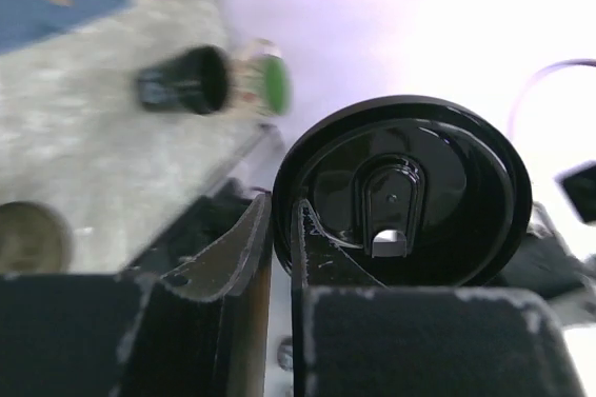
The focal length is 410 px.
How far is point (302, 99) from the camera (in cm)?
84.1
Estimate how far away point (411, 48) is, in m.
0.712
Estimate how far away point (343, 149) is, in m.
0.146
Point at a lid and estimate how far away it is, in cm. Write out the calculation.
Pixel: (415, 189)
Edge pixels: (274, 190), (530, 190)
Size in the image = 530 - 274 = 256 px
Real size ≈ 8.7 cm
Depth = focal length × real size / size in the image = 410 × 8.7 / 256 = 13.9 cm
